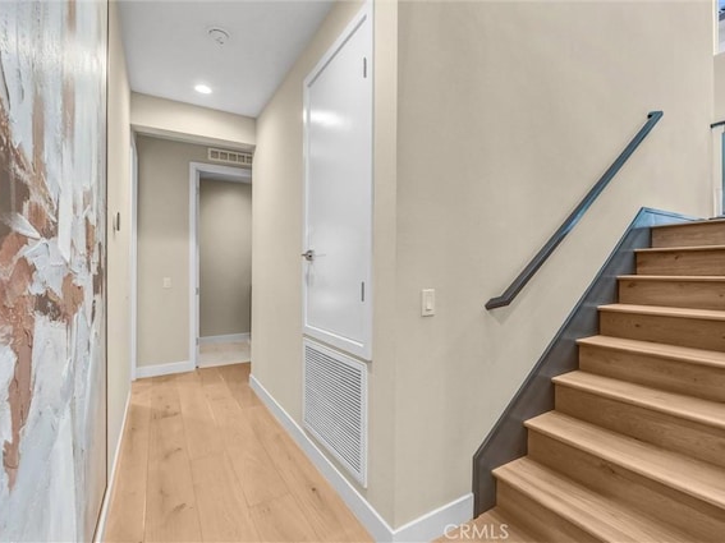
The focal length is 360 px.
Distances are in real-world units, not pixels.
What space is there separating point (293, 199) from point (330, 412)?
1.59m

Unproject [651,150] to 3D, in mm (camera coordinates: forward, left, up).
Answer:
(2851, -2400, 1006)

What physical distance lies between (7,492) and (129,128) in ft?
11.3

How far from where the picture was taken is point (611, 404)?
6.05 ft

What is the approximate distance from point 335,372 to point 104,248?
52.4 inches

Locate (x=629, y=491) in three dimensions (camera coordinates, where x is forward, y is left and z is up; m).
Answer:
(1.53, -1.19, -0.97)

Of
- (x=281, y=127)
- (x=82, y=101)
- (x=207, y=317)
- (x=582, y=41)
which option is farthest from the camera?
(x=207, y=317)

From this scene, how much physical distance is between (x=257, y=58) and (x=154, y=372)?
3.45 metres

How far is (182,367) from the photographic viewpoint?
427cm

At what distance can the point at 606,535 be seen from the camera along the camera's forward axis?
55.1 inches

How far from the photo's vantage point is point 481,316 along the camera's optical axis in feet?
5.99

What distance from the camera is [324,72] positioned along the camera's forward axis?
227cm

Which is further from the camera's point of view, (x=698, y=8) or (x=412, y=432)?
(x=698, y=8)

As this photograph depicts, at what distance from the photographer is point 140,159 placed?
4006 mm

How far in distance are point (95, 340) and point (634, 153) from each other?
3.62 meters

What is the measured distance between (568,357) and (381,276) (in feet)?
4.64

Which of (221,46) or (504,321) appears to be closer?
(504,321)

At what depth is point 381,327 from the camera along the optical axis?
5.49 feet

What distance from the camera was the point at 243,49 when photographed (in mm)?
2622

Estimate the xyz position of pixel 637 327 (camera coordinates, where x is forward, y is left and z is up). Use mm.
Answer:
(2197, -1756, -359)

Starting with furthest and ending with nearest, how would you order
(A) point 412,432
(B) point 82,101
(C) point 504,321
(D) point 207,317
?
1. (D) point 207,317
2. (C) point 504,321
3. (A) point 412,432
4. (B) point 82,101

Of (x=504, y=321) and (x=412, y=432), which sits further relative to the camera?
(x=504, y=321)

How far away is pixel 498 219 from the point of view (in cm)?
189
